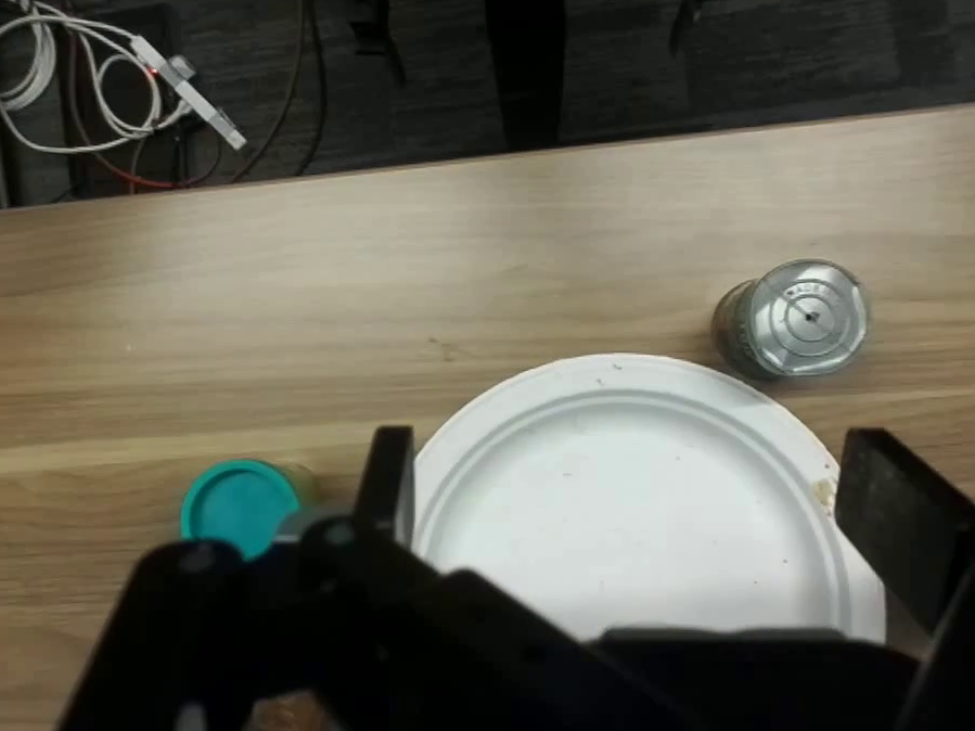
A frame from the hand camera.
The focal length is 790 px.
the green tin can near (797,318) width = 0.043 meters
the green tin can near (797,318)/the white plate near (640,515) farther from lens = The white plate
length (the green tin can near (797,318)) = 0.064 meters
the teal-lidded green tub near (242,507) camera depth = 0.328 meters
